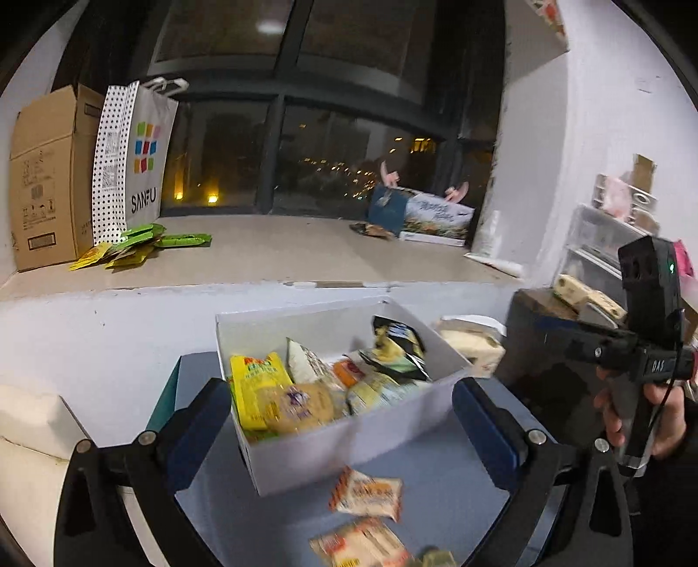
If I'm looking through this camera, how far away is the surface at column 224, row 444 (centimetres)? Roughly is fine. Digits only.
28

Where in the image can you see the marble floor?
Not visible

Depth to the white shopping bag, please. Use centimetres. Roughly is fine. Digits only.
46

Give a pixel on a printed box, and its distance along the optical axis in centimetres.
column 431, row 214, 81 cm

